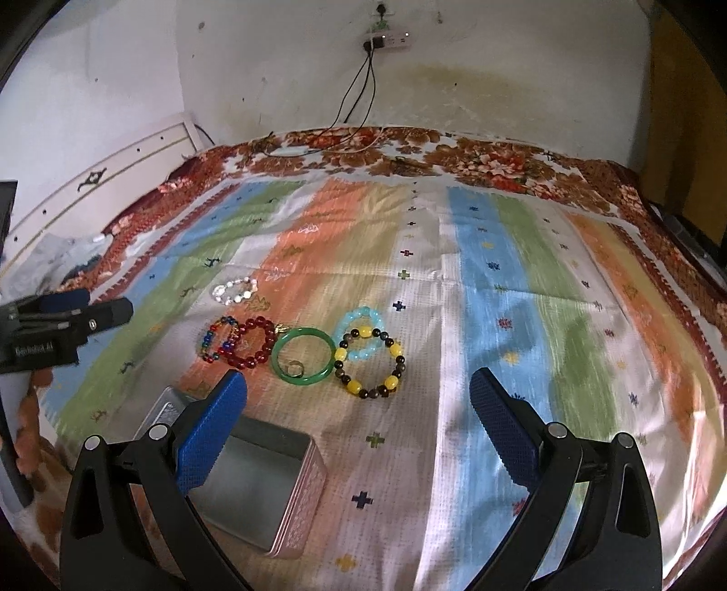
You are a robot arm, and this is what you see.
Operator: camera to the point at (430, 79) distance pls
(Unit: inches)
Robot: 29.9 inches
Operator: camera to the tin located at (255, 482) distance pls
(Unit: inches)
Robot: 7.4 inches
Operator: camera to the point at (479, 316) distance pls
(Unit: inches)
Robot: 13.1 inches
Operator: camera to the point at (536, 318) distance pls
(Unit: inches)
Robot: 12.9 inches
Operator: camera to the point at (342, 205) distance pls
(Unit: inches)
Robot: 22.9 inches
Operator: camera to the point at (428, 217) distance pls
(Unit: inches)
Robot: 20.6 inches
